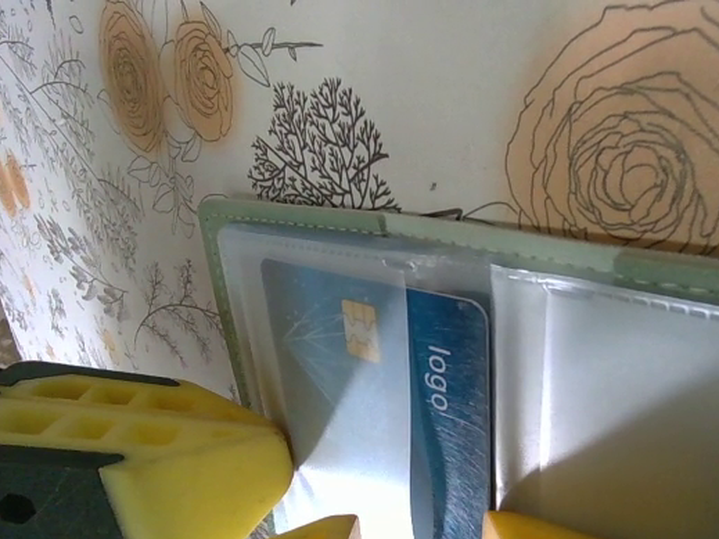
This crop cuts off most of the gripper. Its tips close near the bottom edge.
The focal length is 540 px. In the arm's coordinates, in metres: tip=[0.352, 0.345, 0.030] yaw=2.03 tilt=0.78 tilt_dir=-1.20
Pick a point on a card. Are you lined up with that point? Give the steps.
Card: at (448, 417)
Where the gripper would land if it went straight down: (455, 514)
Error right in the picture ≈ -0.001 m
Error up in the picture ≈ 0.020 m
Picture right, in the arm's axes = (cos(yaw), sin(yaw)) = (cos(2.03), sin(2.03)) = (-0.443, 0.896)
Picture up, in the arm's axes = (-sin(yaw), cos(yaw)) = (-0.896, -0.443)
Move = error right * picture right + error up * picture up = -0.001 * (-0.443, 0.896) + 0.020 * (-0.896, -0.443) = (-0.017, -0.010) m
Goal = tip + move = (0.352, 0.345) + (-0.017, -0.010) = (0.335, 0.335) m
Distance to move = sqrt((-0.017)^2 + (-0.010)^2) = 0.01972 m
Lined up (within 0.02 m)? 0.01972 < 0.02, so yes
